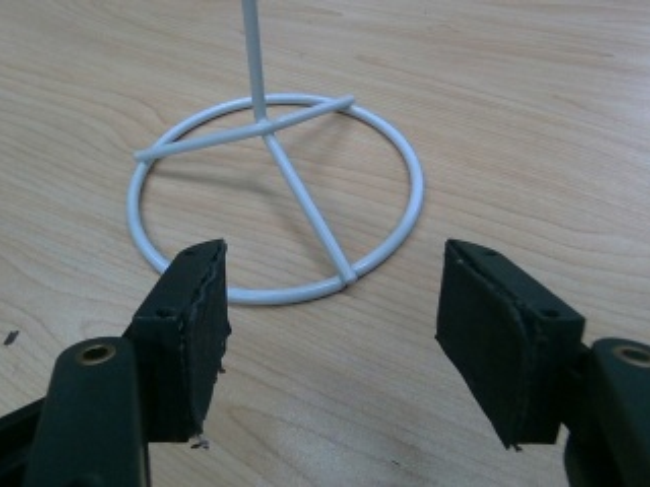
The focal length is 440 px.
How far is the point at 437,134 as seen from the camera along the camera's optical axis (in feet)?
0.75

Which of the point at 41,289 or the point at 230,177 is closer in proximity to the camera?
the point at 41,289

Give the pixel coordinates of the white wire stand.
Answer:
[307, 205]

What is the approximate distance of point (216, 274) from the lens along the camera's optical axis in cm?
8.9

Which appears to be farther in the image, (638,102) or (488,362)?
(638,102)

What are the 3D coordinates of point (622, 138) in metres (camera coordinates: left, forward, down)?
(-0.144, 0.223, -0.051)

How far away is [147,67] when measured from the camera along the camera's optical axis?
0.28 m

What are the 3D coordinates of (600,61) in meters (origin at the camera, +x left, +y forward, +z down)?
(-0.162, 0.270, -0.107)

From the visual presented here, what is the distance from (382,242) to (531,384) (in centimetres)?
10.9

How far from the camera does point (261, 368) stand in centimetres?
14.9

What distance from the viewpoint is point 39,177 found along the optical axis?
0.21m

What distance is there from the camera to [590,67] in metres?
0.27

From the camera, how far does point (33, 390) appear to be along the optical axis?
0.474 ft

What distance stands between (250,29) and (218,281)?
0.11m

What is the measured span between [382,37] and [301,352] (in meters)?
0.23

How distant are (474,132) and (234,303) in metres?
0.15

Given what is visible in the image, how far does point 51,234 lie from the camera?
0.19 metres

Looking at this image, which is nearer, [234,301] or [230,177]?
[234,301]
